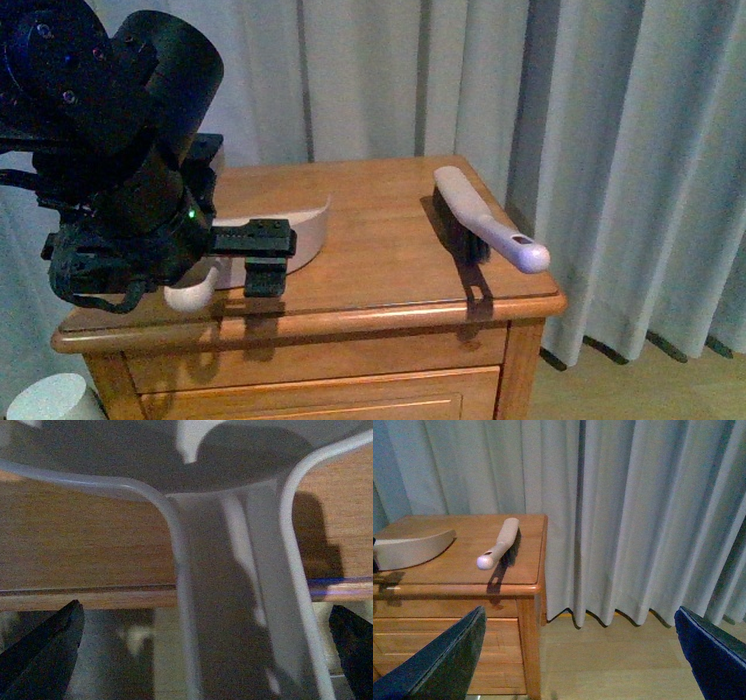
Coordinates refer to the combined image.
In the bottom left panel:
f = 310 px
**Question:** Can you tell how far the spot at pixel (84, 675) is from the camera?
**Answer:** That's 67.4 centimeters.

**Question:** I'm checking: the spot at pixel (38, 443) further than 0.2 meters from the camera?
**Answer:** No.

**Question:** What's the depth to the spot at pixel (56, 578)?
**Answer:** The camera is 14.6 centimeters from the spot at pixel (56, 578).

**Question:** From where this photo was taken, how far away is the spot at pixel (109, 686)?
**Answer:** It's 67.0 centimeters away.

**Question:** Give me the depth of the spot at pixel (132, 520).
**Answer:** About 14.6 centimeters from the camera.

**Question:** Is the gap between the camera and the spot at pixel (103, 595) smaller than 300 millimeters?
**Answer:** Yes.

